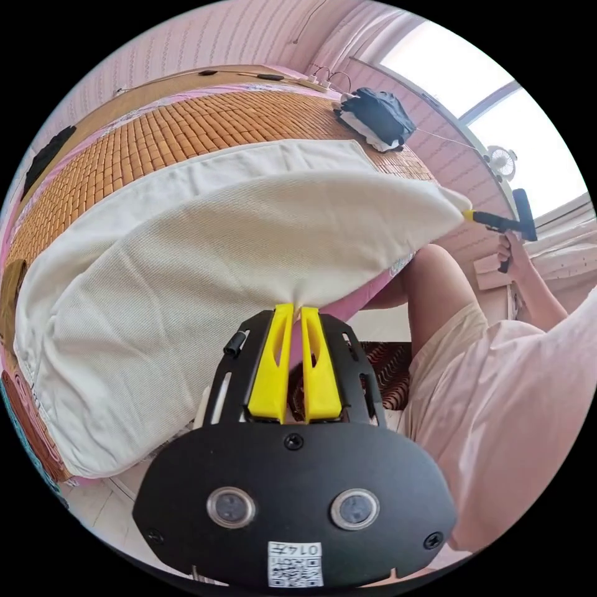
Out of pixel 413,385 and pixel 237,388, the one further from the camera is pixel 413,385.
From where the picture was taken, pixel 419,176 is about 58.4 cm away.
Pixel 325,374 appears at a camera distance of 7.5 cm.
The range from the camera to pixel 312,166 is 32.9 cm.
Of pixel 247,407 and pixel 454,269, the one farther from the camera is pixel 454,269.
